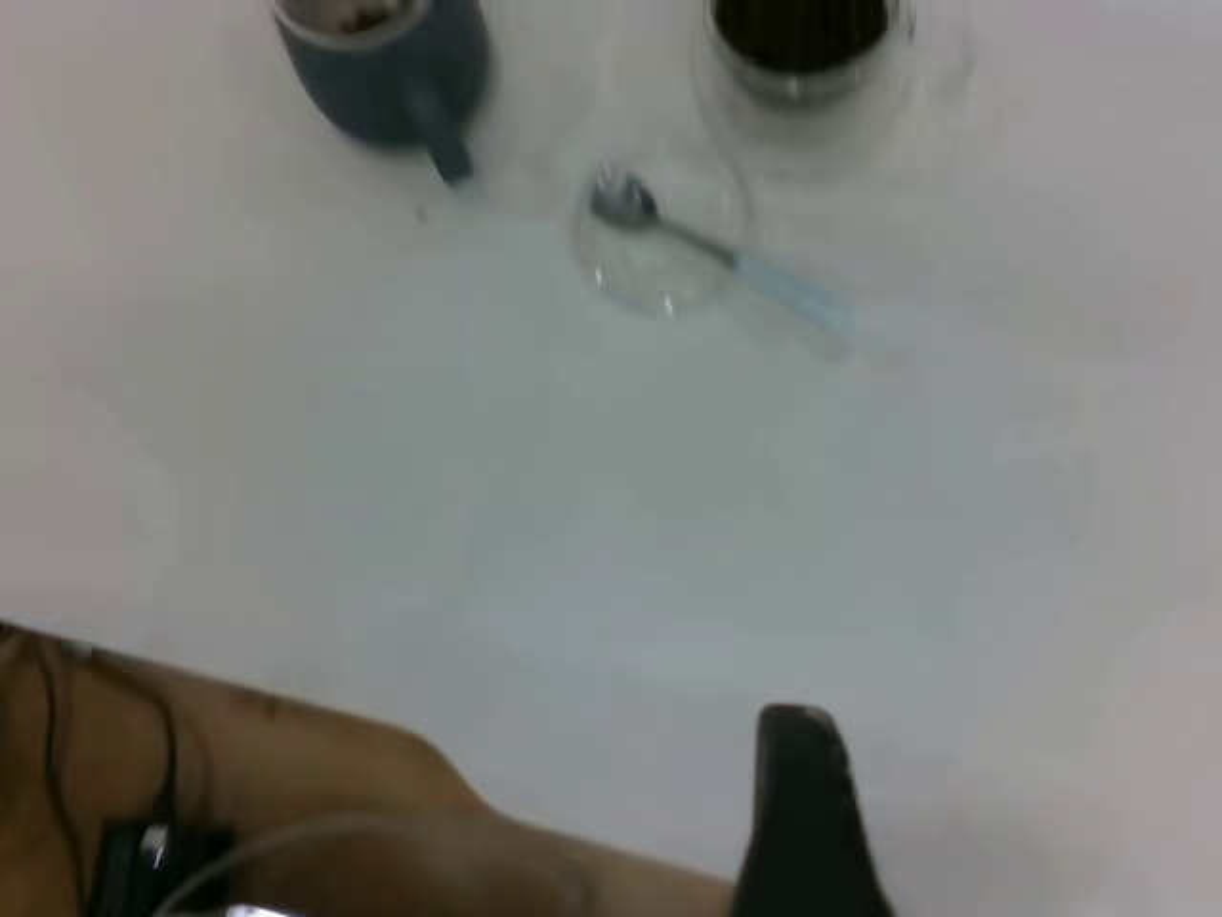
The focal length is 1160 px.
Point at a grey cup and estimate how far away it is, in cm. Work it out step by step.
Position in the image: (392, 58)
Edges: (308, 92), (484, 92)
Size in pixels = 484 - 308 = 176 px
Real size ≈ 8.2 cm
Depth = focal length × real size / size in pixels = 1160 × 8.2 / 176 = 54.0 cm
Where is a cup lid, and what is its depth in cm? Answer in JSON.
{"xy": [659, 237], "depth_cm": 56.1}
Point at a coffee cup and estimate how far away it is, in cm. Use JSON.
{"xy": [802, 46], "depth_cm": 50.1}
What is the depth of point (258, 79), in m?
0.604
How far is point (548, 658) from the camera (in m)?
0.521
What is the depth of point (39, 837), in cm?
52.4
